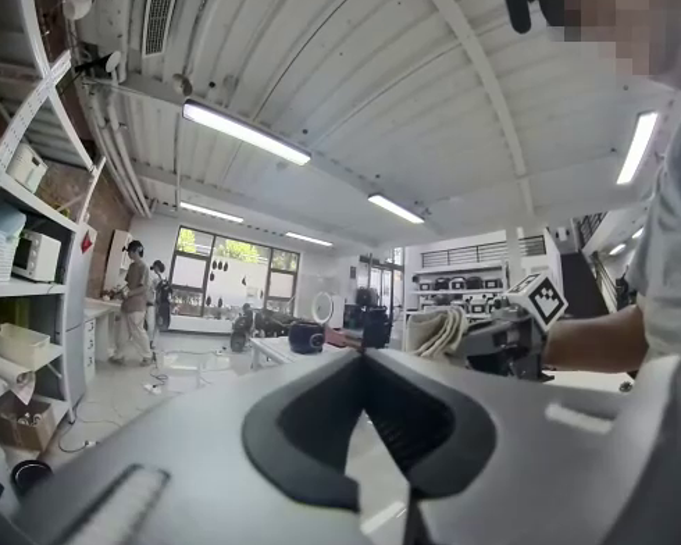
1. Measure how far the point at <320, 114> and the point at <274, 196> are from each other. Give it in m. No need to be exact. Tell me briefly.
roughly 2.1 m
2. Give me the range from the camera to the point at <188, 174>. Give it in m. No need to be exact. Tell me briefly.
2.8 m from the camera.
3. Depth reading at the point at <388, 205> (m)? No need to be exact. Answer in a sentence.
I'd say 2.7 m.
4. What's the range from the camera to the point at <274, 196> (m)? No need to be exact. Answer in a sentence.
The camera is 3.5 m from the point at <274, 196>.
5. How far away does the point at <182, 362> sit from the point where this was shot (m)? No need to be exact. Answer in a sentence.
I'd say 2.7 m.
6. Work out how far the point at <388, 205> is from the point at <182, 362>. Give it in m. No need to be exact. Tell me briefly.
roughly 3.8 m
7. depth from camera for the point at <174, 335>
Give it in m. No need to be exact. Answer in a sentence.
The point at <174, 335> sits about 4.1 m away.
